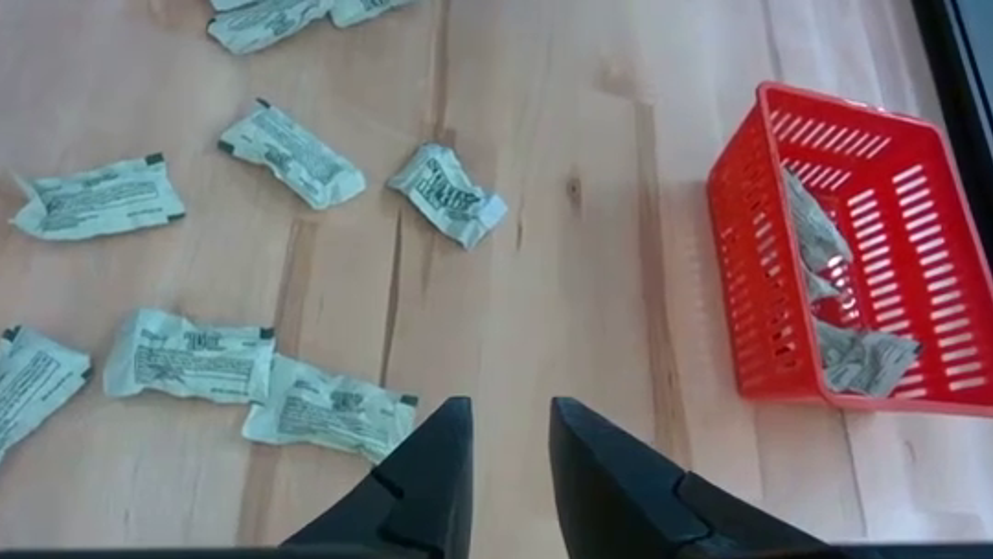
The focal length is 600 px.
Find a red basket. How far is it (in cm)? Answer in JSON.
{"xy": [865, 155], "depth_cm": 31.2}
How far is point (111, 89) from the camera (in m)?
0.24
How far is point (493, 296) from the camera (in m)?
0.26
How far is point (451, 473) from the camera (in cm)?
7.5
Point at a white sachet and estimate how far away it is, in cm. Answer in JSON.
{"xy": [35, 370], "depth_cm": 19.7}
